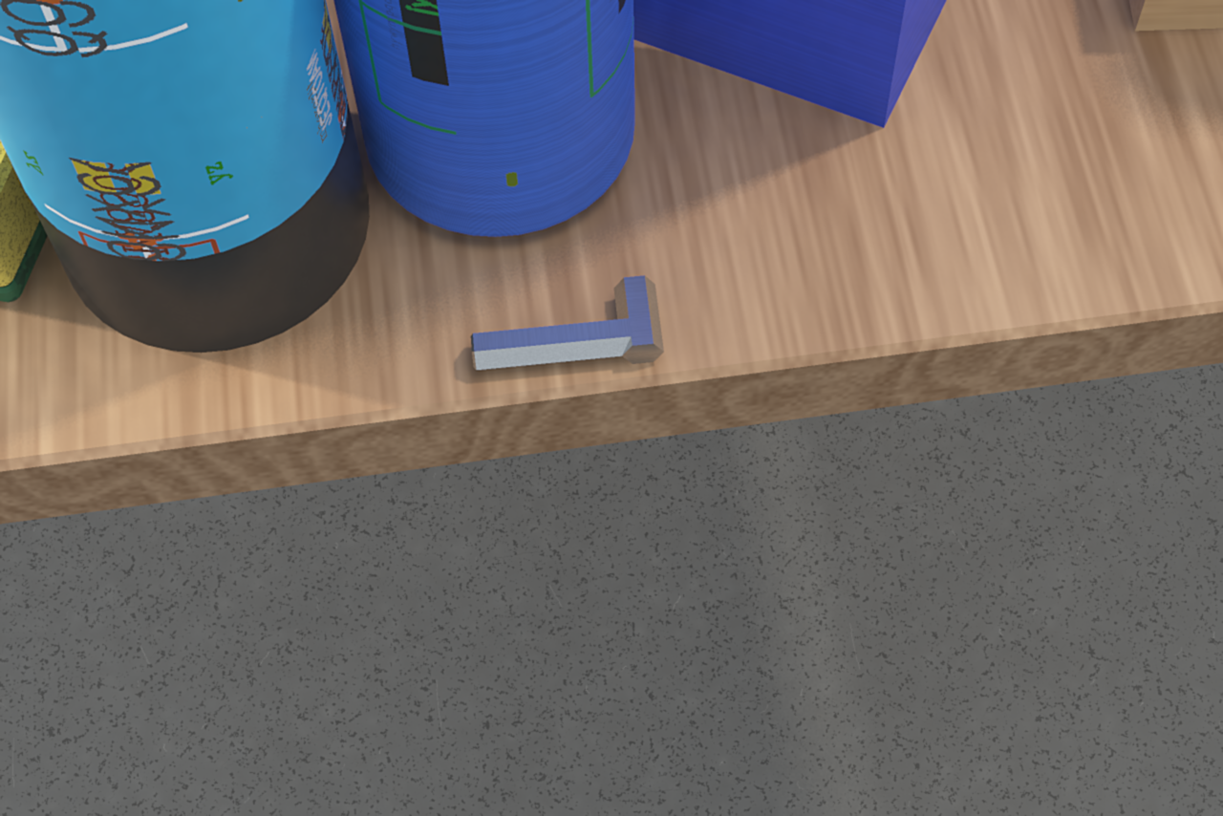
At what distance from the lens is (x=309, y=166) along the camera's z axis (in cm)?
42.8

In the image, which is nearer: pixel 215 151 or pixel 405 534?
pixel 215 151

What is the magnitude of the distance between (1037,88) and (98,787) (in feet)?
2.797

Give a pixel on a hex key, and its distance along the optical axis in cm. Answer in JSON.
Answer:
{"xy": [582, 338], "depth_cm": 45.3}

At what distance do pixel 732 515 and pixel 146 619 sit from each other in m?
0.375

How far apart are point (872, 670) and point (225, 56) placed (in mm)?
883

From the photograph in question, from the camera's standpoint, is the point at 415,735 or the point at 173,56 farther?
the point at 415,735

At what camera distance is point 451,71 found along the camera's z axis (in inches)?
16.35

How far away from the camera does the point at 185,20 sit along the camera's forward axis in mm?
366

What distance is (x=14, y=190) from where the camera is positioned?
0.456m

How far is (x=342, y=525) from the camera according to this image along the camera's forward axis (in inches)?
49.36

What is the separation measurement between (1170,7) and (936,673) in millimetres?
753

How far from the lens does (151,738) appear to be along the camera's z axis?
1187mm

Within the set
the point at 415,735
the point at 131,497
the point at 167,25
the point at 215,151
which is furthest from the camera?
the point at 415,735

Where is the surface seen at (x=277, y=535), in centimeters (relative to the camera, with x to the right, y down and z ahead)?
(-21.4, 8.2, 125.1)

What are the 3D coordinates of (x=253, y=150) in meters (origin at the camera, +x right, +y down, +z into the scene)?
(-0.075, -0.054, 0.407)

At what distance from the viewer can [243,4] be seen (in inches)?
14.71

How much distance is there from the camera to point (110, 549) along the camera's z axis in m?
1.248
